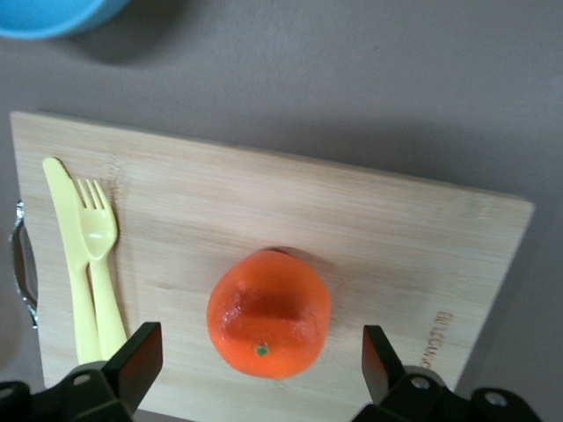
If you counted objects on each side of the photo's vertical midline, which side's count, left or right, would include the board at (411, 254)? right
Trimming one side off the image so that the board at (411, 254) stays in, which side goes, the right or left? left
